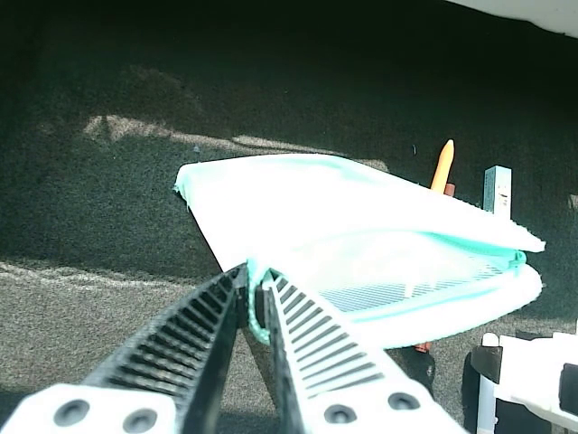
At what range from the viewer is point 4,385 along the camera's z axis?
247 mm

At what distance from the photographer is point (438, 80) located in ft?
0.982

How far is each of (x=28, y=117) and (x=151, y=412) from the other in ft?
0.854

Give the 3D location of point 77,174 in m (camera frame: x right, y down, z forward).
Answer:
(-0.135, -0.035, 0.263)

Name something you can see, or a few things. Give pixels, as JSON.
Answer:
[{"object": "pouch", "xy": [361, 226]}]

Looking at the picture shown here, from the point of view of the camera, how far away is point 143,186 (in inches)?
10.50

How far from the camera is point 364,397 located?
0.260 ft

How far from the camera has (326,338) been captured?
10.4 cm

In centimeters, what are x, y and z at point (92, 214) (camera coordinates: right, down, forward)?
(-12.5, -0.9, 26.1)

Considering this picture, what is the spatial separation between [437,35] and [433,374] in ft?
0.807

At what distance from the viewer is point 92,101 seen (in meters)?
0.268

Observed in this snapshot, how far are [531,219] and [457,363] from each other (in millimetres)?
118

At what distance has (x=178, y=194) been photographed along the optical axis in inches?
10.63

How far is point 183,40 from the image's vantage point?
0.280 meters

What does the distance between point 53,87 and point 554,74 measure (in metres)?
0.359
